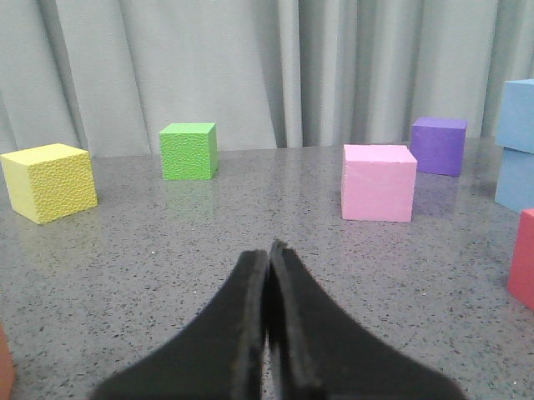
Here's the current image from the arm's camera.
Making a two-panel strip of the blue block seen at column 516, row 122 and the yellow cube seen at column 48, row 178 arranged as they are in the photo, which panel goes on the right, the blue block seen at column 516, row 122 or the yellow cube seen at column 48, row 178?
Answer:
the blue block
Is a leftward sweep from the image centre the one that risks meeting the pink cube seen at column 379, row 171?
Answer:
no
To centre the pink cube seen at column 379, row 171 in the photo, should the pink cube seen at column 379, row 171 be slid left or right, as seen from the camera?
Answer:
left
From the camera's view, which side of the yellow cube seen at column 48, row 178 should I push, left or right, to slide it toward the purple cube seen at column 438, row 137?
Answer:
left
